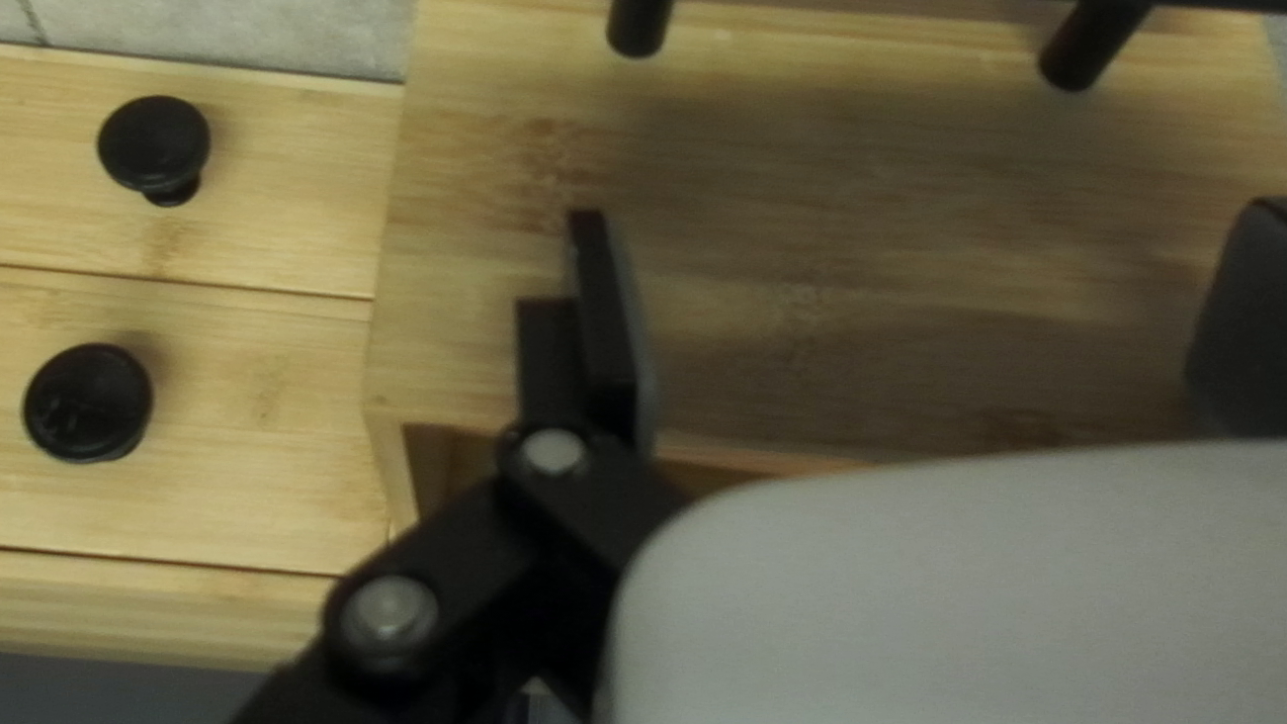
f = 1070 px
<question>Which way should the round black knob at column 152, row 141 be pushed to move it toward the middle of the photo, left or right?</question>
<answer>right</answer>
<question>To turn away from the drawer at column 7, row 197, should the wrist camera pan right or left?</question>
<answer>right</answer>
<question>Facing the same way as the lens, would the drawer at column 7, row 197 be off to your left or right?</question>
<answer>left</answer>
